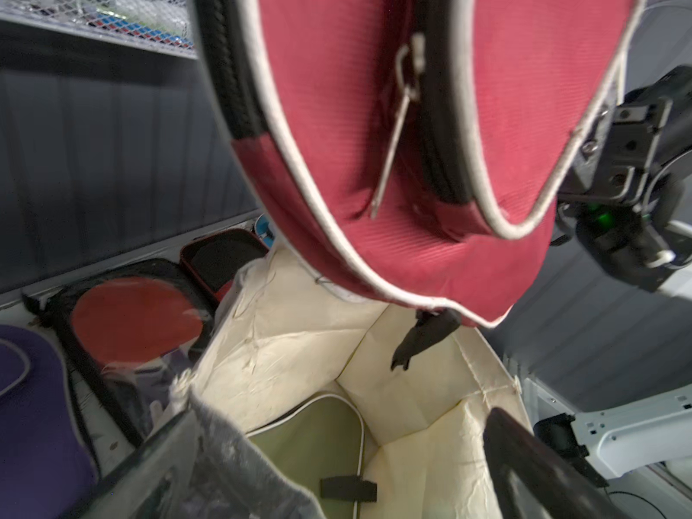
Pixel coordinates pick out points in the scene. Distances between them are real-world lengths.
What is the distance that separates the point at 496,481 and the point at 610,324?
75.5 cm

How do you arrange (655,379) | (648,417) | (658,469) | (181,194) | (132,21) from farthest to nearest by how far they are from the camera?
1. (658,469)
2. (655,379)
3. (181,194)
4. (648,417)
5. (132,21)

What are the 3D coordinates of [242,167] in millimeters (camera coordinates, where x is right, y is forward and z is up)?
(-26, 71, 21)

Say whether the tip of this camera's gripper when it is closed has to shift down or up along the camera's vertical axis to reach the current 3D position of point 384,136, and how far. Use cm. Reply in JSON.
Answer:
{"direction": "up", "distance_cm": 8.0}

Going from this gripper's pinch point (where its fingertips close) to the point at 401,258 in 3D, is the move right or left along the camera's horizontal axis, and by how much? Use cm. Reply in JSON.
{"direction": "right", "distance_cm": 2.1}

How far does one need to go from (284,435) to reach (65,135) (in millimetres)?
463

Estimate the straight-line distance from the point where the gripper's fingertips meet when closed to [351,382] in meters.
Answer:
0.384

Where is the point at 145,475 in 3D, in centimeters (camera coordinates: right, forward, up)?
(-4.9, 7.0, -4.9)

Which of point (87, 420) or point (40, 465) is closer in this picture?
point (40, 465)

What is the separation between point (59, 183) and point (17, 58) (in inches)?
5.64

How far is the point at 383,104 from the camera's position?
0.234 ft

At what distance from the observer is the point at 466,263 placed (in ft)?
0.450

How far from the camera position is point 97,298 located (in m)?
0.408

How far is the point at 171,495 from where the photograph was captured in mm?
81

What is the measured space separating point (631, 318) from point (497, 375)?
547 mm

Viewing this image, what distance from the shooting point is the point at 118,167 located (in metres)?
0.438

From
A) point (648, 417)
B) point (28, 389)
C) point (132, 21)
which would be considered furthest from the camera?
point (648, 417)

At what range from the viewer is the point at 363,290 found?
0.102 metres

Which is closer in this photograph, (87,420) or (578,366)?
(87,420)

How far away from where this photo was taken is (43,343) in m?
0.354

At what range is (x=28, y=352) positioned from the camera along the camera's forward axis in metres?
0.342

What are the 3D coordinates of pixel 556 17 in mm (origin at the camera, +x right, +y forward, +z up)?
(61, 85, 66)

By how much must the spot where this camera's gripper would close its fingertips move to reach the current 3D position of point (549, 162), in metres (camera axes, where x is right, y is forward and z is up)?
(0.075, 0.010, 0.082)

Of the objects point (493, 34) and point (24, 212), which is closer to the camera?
point (493, 34)

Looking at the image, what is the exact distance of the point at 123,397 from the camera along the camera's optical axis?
346 millimetres

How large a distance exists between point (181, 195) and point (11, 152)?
245 mm

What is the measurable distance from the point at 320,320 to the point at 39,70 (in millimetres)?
406
